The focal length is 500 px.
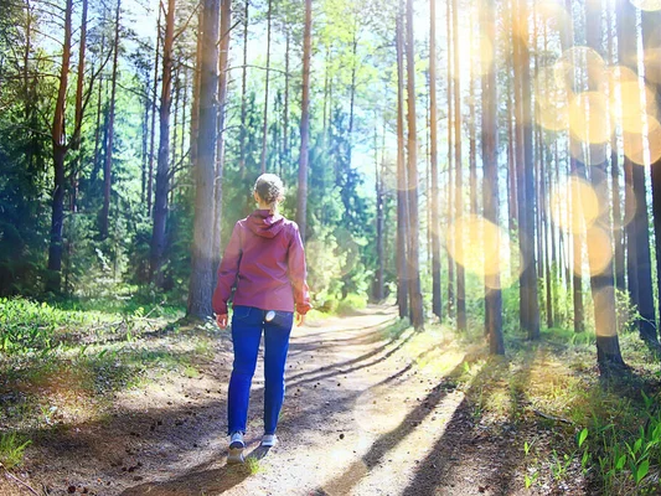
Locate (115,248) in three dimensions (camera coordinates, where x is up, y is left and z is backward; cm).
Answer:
(-2, 784, -1817)

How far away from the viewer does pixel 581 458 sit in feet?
13.0

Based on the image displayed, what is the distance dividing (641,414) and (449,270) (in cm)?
1704

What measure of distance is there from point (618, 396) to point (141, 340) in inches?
259

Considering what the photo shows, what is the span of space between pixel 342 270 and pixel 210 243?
71.5 feet

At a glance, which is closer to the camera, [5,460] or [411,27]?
[5,460]

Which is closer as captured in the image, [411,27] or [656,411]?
[656,411]

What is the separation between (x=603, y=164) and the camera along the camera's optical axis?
8.25 m

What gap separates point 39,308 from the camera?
384 inches

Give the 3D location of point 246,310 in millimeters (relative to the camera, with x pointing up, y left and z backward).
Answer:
(-499, 672, -3958)

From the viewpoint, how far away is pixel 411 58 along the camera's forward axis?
1586cm

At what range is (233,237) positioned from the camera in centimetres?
415

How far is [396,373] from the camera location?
29.3ft

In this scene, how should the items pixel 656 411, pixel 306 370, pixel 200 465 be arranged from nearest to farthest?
pixel 200 465
pixel 656 411
pixel 306 370

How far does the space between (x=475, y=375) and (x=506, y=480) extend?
14.0ft

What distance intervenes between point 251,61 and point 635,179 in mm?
24546

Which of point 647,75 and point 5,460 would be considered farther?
point 647,75

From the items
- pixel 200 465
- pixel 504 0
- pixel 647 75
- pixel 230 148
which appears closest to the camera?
pixel 200 465

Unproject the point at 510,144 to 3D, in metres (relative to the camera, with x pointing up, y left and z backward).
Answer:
(3.64, -6.32, -17.45)

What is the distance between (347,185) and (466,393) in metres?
33.0

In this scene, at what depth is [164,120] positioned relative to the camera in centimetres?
1654

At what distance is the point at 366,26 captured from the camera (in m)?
21.2

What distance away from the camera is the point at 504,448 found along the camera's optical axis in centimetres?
463
